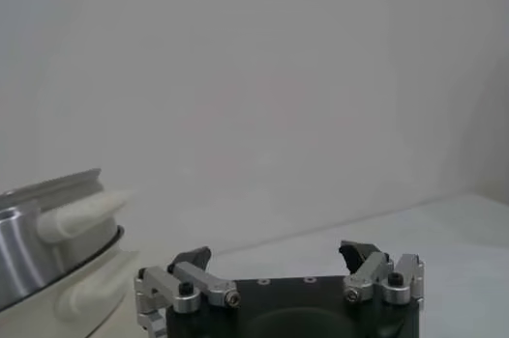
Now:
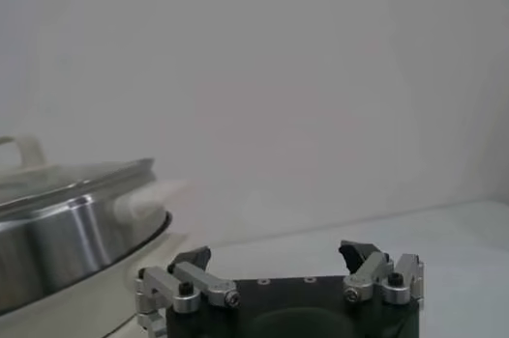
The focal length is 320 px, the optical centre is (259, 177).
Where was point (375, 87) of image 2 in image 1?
[346, 83]
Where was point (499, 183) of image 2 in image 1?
[480, 175]
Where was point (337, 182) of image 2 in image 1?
[314, 184]
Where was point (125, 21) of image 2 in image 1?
[82, 28]
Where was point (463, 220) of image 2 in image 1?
[445, 216]
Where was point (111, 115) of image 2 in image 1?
[73, 127]
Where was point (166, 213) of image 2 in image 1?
[118, 227]
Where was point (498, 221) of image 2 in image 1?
[481, 214]
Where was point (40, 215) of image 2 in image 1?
out of view
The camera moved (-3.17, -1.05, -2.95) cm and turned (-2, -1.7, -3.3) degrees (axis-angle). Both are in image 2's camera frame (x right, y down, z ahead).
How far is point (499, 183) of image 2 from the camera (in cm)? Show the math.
In image 1: (480, 175)
Lens distortion: small
With the camera's turn undone = (480, 175) rotated by (2, 1.7, 3.3) degrees = (494, 177)
Disparity in y = 177 − 183 = -6 px, too small to triangulate
Estimated depth ≈ 58.6 cm
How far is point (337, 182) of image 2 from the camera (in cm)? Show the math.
In image 1: (314, 184)
Lens distortion: small
With the camera's turn undone = (314, 184) rotated by (2, 1.7, 3.3) degrees = (324, 176)
Disparity in x = 324 − 337 = -13 px
Pixels from centre = 324 − 259 = 65 px
Depth = (focal length × move right − pixels from centre × move ahead) ÷ disparity = (320 × (-3.17) − 65 × (-2.95)) ÷ (-13) = (-1014.4 − (-191.75)) ÷ (-13) = -822.65 ÷ (-13) = 63.3 cm
